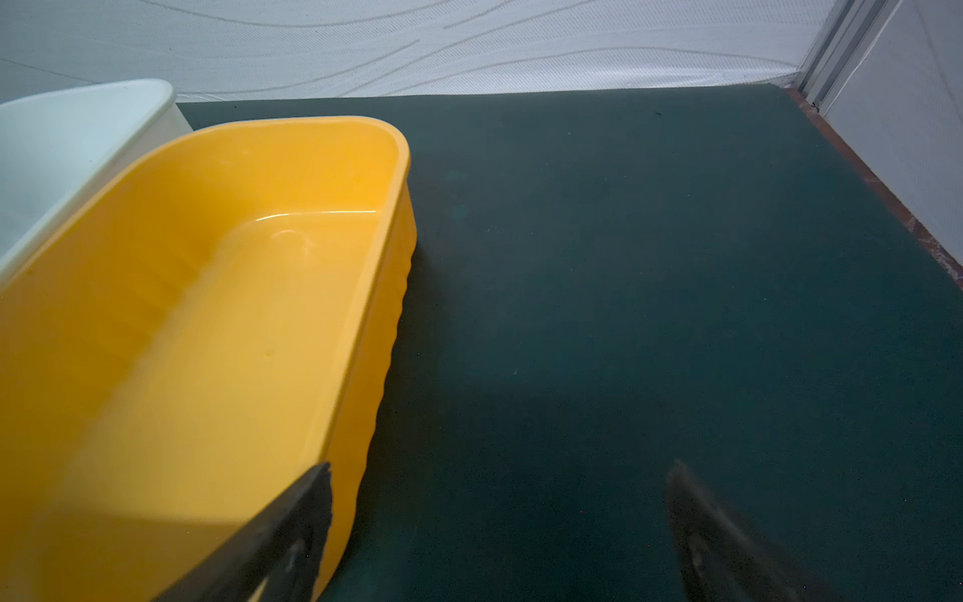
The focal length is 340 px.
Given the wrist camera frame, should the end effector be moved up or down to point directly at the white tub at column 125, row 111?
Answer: up
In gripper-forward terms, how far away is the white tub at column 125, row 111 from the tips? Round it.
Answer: 24 cm
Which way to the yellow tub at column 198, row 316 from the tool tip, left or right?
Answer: left
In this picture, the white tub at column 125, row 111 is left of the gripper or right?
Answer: left
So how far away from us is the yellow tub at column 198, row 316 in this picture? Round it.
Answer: 20 cm
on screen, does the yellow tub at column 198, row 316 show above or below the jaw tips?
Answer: above
